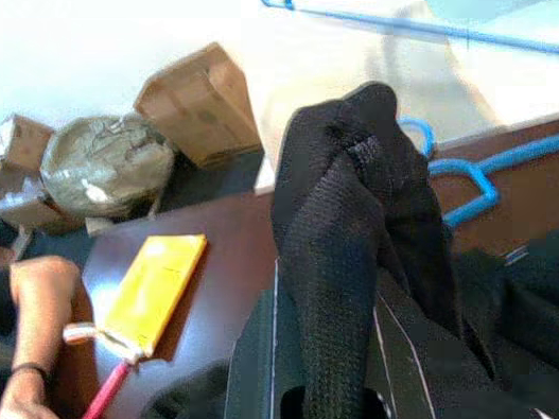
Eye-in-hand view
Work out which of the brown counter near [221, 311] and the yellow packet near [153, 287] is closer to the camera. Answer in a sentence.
Between the brown counter near [221, 311] and the yellow packet near [153, 287], the one that comes first in depth is the brown counter.
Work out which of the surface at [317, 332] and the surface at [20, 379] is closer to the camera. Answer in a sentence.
Between the surface at [317, 332] and the surface at [20, 379], the one that comes first in depth is the surface at [317, 332].
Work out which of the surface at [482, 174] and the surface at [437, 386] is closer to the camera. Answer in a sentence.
Between the surface at [482, 174] and the surface at [437, 386], the one that comes first in depth is the surface at [437, 386].
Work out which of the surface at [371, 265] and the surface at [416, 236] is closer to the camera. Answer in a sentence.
Between the surface at [371, 265] and the surface at [416, 236], the one that comes first in depth is the surface at [371, 265].
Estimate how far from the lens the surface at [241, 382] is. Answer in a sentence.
The camera's distance to the surface at [241, 382] comes out to 6.4 cm.
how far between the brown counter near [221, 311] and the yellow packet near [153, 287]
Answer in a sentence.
The brown counter near [221, 311] and the yellow packet near [153, 287] are 11.7 cm apart.
